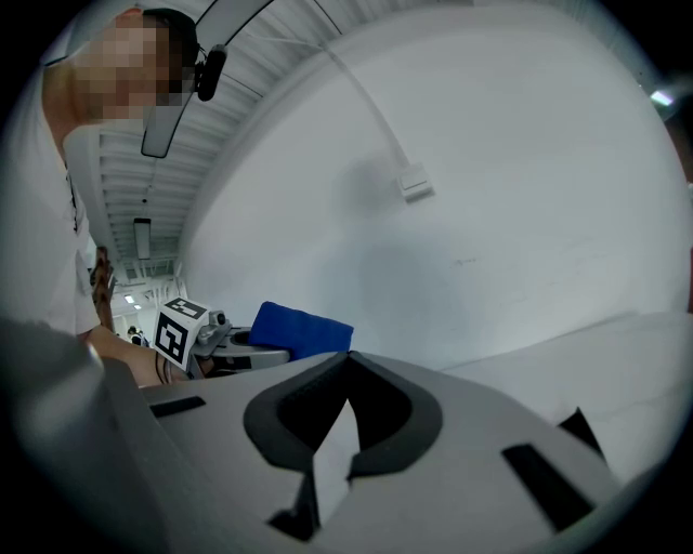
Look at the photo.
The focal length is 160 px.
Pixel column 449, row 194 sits 393 millimetres from the camera.
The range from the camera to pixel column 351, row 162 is 514 millimetres.
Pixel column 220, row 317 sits 225 millimetres from the camera.
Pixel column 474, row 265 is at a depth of 386 millimetres.
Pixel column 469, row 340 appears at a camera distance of 405 millimetres.
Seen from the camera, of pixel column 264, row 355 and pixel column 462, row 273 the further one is pixel column 462, row 273.
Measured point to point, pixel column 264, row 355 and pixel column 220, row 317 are 115 millimetres apart.
